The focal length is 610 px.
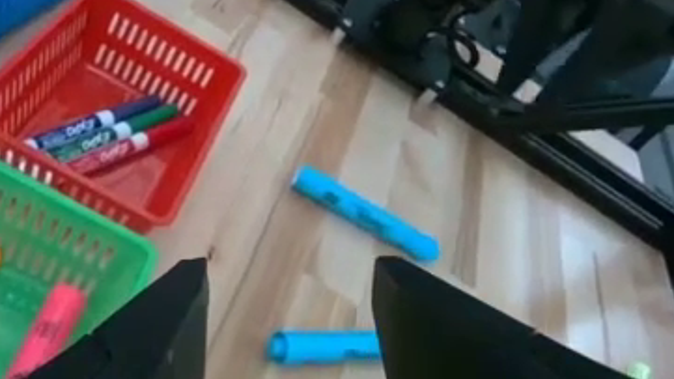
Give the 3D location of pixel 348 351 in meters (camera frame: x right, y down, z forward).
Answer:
(0.005, 0.094, 0.357)

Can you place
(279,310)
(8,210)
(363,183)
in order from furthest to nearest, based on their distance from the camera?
(363,183) → (279,310) → (8,210)

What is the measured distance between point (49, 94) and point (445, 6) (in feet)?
1.24

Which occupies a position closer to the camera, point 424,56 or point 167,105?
point 167,105

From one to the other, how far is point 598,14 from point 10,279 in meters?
0.32

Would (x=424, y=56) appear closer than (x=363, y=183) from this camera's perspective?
No

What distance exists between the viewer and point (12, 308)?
0.27 metres

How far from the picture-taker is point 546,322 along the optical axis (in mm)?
503

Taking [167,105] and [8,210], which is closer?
[8,210]

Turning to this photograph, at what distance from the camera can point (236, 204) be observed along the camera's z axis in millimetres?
395

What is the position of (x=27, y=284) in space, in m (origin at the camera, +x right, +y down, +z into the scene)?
(-0.152, 0.047, 0.278)

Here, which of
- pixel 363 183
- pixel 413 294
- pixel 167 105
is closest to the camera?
pixel 413 294

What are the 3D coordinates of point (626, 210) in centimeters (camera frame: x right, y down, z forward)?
(29.2, 2.1, 67.1)

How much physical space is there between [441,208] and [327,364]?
20.5 centimetres

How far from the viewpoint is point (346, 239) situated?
1.419ft

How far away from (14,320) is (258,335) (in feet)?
0.44

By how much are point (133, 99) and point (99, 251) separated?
0.15 m

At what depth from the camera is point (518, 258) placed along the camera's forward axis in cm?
53.7

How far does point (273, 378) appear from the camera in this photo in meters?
0.33

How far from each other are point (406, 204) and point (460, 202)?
6.7cm

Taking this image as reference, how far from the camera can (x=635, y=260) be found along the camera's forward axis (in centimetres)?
64.9

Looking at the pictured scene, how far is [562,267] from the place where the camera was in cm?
56.6

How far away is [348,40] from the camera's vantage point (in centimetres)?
61.0
